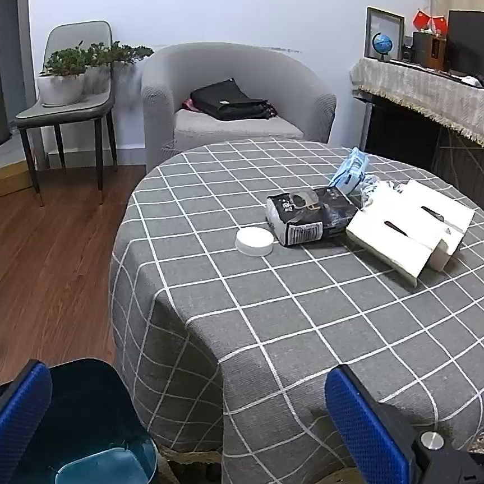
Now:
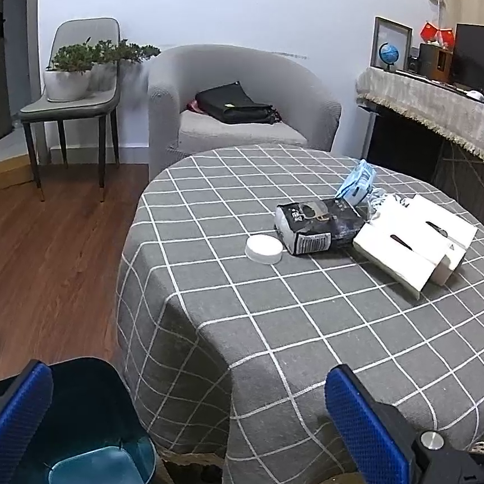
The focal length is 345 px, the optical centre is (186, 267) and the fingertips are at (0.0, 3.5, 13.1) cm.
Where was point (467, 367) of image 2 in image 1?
[469, 354]
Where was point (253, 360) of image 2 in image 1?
[242, 354]
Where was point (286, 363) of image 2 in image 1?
[277, 356]
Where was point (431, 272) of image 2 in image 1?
[427, 257]
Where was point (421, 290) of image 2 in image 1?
[418, 277]
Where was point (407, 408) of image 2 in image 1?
[405, 399]
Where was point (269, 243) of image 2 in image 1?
[259, 235]
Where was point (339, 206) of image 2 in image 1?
[331, 195]
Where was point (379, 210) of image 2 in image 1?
[372, 197]
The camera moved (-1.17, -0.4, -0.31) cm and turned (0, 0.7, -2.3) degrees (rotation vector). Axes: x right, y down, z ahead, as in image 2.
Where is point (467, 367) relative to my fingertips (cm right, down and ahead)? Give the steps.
Same point in image 1: (469, 354)
Lens distortion: too large to triangulate
Estimated depth: about 18.1 cm
Right of the camera: about 20.5 cm
Down from the camera: about 7.3 cm
From the fingertips = (right, down, depth) - fingertips = (20.5, 7.3, 18.1) - (0.0, 3.5, 13.1) = (20.5, 3.8, 5.0) cm
Between the fingers? no
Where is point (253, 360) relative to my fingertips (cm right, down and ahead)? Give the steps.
Same point in image 1: (242, 354)
Lens distortion: too large to triangulate
Estimated depth: about 19.8 cm
Right of the camera: about 4.0 cm
Down from the camera: about 5.6 cm
From the fingertips = (right, down, depth) - fingertips = (4.0, 5.6, 19.8) - (0.0, 3.5, 13.1) = (4.0, 2.1, 6.7) cm
Between the fingers? no
